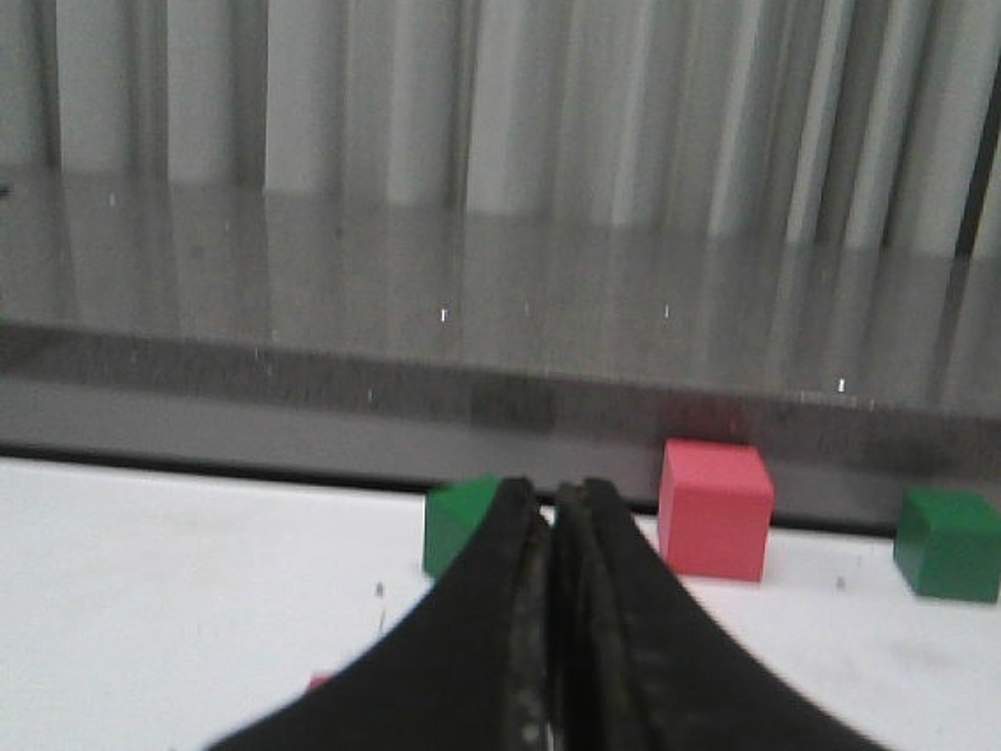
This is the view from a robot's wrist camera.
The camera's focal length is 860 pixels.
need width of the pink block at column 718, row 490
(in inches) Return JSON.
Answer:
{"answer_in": 2.6}
